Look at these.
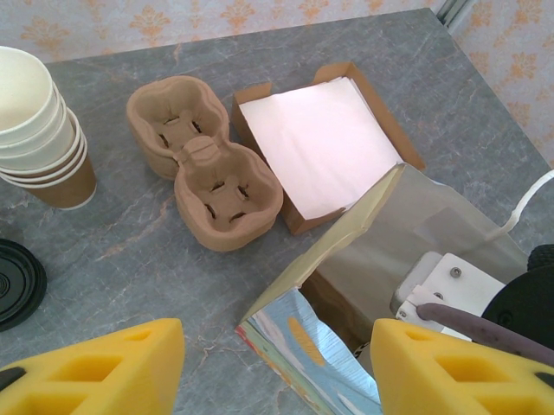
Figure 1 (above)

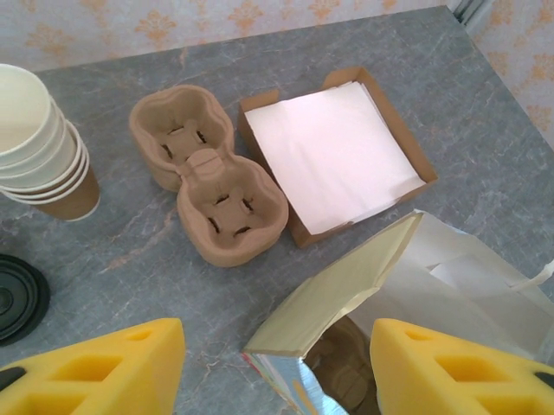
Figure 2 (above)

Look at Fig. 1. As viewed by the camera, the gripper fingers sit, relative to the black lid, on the right.
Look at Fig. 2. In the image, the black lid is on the left.
